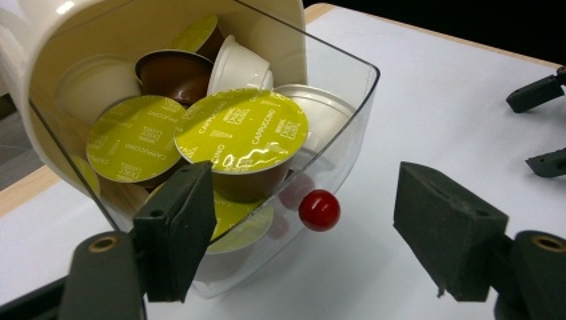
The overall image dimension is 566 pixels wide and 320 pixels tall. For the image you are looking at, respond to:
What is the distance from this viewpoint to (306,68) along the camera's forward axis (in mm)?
171

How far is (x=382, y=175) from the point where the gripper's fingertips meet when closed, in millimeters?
189

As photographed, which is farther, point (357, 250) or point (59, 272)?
point (59, 272)

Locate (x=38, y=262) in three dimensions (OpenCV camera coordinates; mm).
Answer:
(-236, 98, 277)

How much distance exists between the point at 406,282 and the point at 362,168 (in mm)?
111

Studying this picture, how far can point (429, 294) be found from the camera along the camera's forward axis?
0.211m

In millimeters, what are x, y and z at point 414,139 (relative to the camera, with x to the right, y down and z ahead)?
(138, -22, 303)

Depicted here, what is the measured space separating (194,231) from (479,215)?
2.81 inches

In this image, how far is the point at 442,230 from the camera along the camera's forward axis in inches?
2.95

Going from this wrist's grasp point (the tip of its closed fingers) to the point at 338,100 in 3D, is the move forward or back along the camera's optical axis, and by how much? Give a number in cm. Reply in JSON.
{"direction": "forward", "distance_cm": 5.5}

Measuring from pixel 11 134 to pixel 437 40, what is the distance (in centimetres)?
212.6

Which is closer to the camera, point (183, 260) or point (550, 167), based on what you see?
point (183, 260)

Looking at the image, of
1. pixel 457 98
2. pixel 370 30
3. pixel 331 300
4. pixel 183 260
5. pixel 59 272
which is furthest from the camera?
pixel 370 30

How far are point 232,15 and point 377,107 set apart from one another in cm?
21.9

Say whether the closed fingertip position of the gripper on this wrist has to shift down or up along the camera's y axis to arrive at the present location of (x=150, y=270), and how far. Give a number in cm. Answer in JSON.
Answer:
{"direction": "down", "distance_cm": 1.9}

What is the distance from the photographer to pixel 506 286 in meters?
0.063

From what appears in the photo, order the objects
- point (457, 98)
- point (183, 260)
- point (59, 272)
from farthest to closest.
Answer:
point (457, 98)
point (59, 272)
point (183, 260)

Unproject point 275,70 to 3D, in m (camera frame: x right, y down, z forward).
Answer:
(-0.005, -0.057, 0.181)

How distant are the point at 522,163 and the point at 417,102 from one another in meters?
0.120

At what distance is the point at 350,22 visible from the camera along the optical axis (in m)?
0.474

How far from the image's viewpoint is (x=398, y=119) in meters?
0.324

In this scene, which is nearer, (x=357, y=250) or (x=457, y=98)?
(x=357, y=250)

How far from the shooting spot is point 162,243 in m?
0.066

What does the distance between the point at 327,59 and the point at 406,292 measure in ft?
0.580

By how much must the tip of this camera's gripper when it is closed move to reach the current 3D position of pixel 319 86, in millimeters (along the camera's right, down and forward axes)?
(12, -52, 60)

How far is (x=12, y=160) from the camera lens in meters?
1.467

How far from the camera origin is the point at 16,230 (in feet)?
1.001
